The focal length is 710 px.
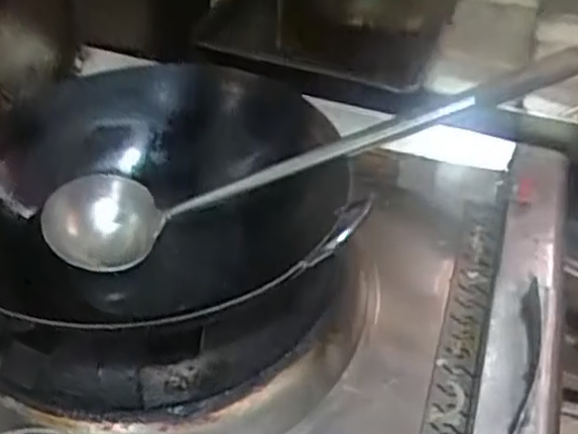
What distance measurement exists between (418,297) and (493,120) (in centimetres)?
27.9

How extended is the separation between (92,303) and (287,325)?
8.35 inches

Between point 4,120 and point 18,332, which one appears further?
point 4,120

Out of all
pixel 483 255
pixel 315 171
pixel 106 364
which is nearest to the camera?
pixel 106 364

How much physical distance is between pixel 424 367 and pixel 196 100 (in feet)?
1.377

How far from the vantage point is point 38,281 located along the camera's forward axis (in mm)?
732

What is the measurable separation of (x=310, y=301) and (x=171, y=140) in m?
0.301

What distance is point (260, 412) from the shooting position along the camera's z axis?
722 millimetres

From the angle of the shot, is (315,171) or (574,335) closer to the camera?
(315,171)

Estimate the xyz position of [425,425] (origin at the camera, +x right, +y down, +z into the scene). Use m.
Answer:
(0.143, 0.219, 0.759)

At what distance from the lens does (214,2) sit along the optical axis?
1.707m

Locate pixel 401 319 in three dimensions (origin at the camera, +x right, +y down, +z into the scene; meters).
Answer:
(0.143, 0.130, 0.916)

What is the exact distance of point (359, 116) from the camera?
1117 mm

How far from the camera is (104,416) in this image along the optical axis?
667mm

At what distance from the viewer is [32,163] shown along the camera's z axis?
2.736 ft

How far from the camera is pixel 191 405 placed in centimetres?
67.5

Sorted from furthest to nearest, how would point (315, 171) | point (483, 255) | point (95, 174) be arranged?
point (483, 255) → point (95, 174) → point (315, 171)

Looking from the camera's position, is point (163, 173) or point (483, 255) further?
point (483, 255)

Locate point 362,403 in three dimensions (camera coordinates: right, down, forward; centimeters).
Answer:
(7.7, 19.6, 75.5)

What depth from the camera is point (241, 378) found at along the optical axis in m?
0.700

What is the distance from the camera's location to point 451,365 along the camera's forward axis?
823 mm

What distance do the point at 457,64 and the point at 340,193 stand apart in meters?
0.588

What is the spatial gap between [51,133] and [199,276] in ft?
0.799
